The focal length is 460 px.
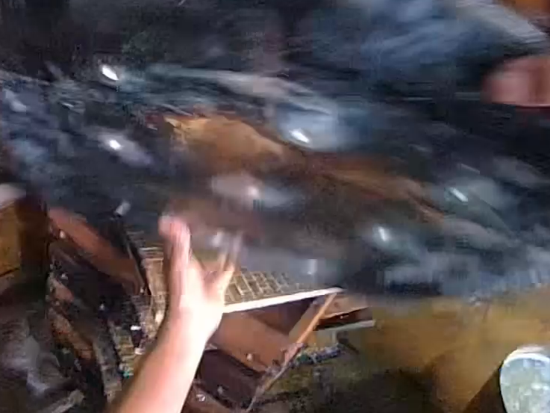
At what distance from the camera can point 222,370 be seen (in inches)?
30.53

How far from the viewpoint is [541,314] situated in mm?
1398

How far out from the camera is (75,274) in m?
0.93

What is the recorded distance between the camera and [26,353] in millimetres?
1609

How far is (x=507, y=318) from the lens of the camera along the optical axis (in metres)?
1.46

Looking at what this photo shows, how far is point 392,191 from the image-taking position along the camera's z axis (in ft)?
1.04

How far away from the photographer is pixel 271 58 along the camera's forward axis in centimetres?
21.1
